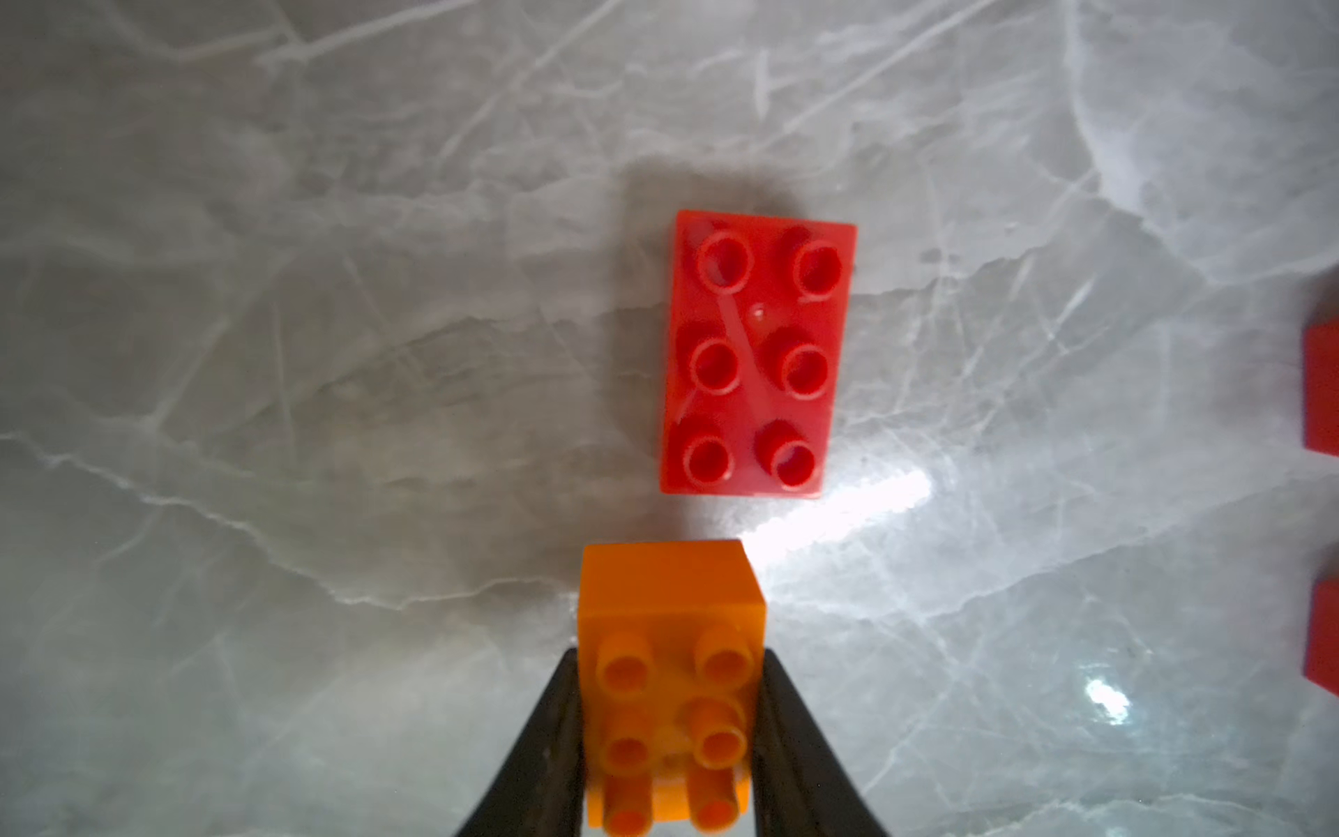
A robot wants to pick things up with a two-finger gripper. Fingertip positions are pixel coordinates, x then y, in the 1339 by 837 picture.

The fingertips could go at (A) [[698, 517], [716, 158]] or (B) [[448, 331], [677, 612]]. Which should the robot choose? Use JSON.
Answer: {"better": "A", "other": "misses"}

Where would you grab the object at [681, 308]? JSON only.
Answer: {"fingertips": [[605, 346], [862, 363]]}

